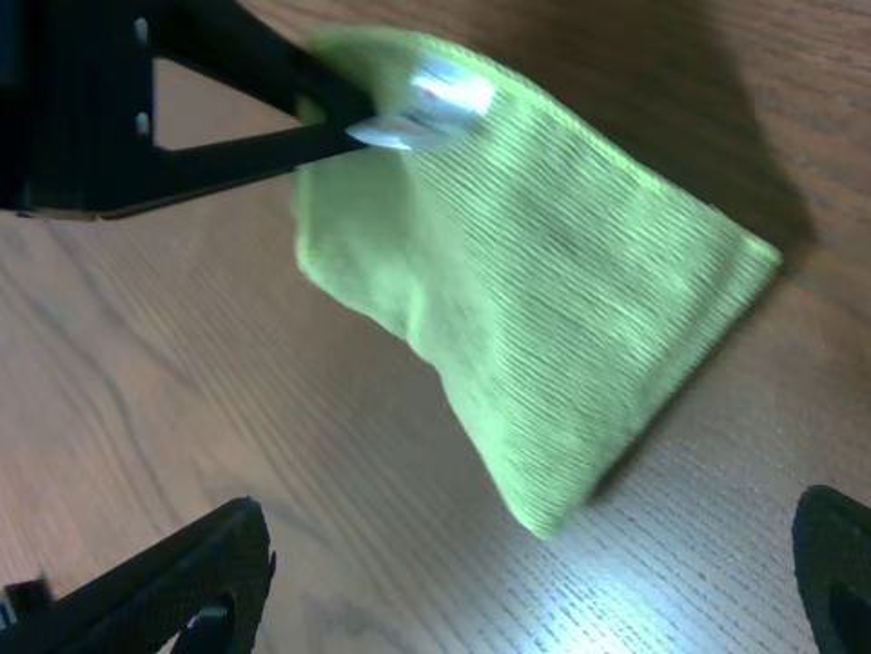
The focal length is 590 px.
Measured against the claw, the lime-green cloth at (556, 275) lies right.
The gripper's remaining advance to be level with the lime-green cloth is 3.9 in.
